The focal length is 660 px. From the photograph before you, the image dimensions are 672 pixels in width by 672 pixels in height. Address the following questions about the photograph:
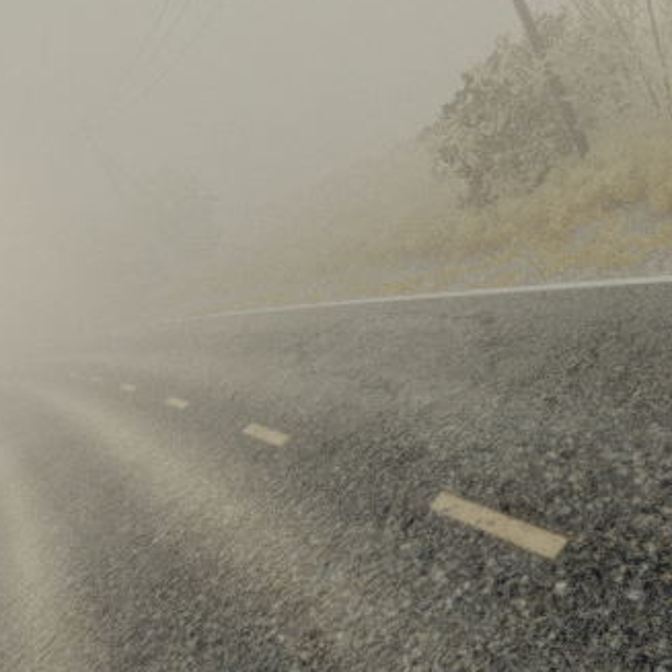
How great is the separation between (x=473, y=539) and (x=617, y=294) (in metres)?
3.65

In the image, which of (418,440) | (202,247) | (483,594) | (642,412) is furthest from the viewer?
(202,247)

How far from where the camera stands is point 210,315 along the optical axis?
2347cm

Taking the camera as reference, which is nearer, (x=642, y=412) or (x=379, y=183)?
(x=642, y=412)

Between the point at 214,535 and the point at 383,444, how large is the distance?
79.9 inches

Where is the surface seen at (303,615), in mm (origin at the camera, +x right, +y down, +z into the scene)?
(-178, 2056, 5597)

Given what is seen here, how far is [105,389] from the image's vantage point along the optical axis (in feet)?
66.6

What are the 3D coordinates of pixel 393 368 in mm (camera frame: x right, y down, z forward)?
(816, 398, 9046)

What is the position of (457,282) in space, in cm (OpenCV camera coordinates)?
(221, -98, 1172)

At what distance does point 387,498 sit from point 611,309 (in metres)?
3.13

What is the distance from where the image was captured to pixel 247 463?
29.7 feet

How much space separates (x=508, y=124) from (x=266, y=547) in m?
10.4

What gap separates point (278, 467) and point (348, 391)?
4.71 ft

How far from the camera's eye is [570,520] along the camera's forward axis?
14.9 feet

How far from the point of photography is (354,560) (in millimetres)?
5782

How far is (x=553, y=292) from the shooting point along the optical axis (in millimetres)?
8379

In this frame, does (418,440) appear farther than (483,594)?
Yes

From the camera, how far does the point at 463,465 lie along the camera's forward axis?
19.6 ft

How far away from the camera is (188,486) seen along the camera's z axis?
9.61 m

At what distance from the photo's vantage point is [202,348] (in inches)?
715

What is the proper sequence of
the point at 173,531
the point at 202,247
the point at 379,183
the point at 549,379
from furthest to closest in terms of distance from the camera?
the point at 202,247 > the point at 379,183 > the point at 173,531 > the point at 549,379

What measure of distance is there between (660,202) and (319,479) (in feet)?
20.0

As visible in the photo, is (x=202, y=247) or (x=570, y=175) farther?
(x=202, y=247)
